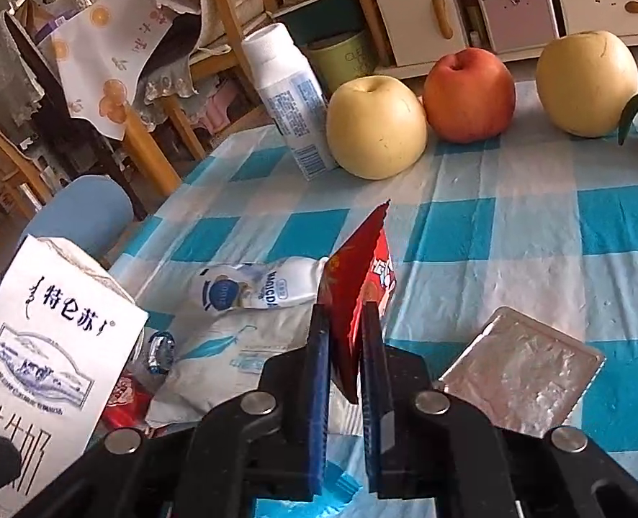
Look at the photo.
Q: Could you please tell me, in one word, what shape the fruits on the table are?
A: Round
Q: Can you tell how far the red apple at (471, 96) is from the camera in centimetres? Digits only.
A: 29.3
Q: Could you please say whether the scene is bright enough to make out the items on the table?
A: Yes, the table is lit well enough for the items on it to be seen clearly.
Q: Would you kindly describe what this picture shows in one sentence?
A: A black gripper holds a red packet over a table with a blue and white checked cloth, surrounded by fruit, a white bottle, and assorted packaging.
